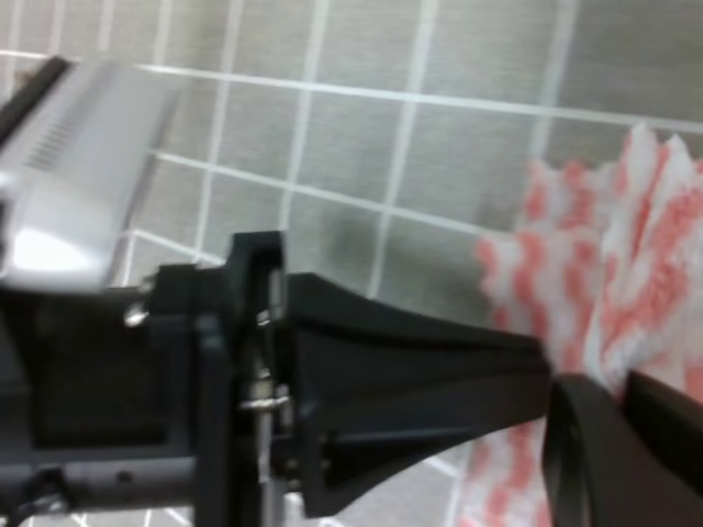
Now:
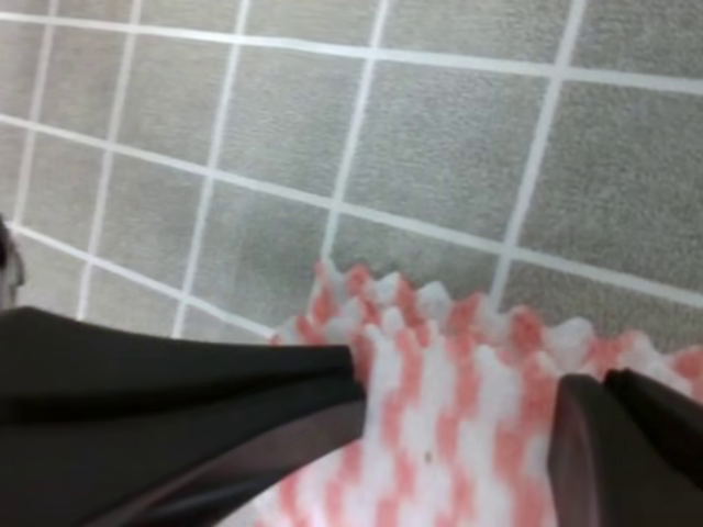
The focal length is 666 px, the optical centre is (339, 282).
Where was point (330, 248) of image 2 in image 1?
[543, 149]
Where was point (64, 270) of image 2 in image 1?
[262, 199]
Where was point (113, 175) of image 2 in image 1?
[314, 110]
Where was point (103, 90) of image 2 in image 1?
[305, 37]
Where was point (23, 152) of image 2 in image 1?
[219, 99]
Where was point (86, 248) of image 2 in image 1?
[285, 178]
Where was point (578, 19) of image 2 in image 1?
out of view
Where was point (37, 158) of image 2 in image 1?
[235, 104]
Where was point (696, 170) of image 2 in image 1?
out of view
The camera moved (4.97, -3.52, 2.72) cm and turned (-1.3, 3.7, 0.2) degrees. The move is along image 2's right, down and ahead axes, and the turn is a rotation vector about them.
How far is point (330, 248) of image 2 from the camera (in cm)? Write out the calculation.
Match in image 1: (543, 149)
Lens distortion: small
With the camera's turn undone = (543, 149) rotated by (1.3, -3.7, -0.2) degrees = (497, 135)
Parallax in x = 497 - 330 = 167 px
Pixels from centre = 497 - 339 = 158 px
Depth = (focal length * move right - pixels from centre * move ahead) / parallax = (666 * 4.97 - 158 * 2.72) / 167 = (3310.02 - 429.76) / 167 = 2880.26 / 167 = 17.2 cm
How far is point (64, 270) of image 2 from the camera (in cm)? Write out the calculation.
Match in image 1: (262, 199)
Lens distortion: small
With the camera's turn undone = (262, 199) rotated by (1.3, -3.7, -0.2) degrees = (217, 183)
Parallax in x = 217 - 64 = 153 px
Pixels from centre = 217 - 339 = -122 px
Depth = (focal length * move right - pixels from centre * move ahead) / parallax = (666 * 4.97 - (-122) * 2.72) / 153 = (3310.02 - (-331.84)) / 153 = 3641.86 / 153 = 23.8 cm
